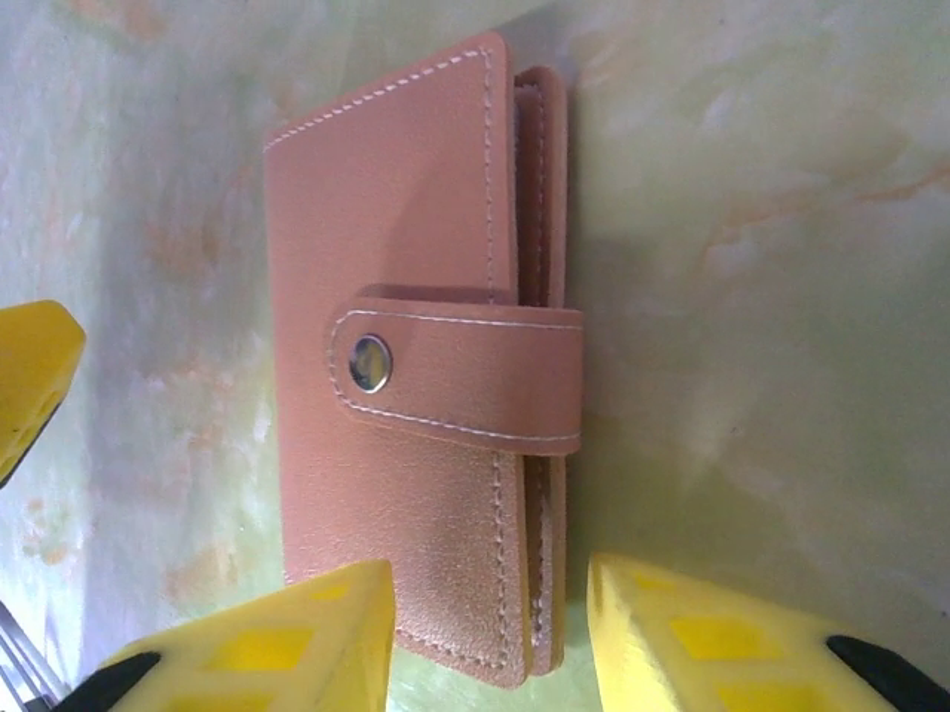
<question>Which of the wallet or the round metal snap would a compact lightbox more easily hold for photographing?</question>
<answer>the round metal snap</answer>
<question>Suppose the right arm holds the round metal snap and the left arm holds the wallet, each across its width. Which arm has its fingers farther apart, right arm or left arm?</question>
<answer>left arm</answer>
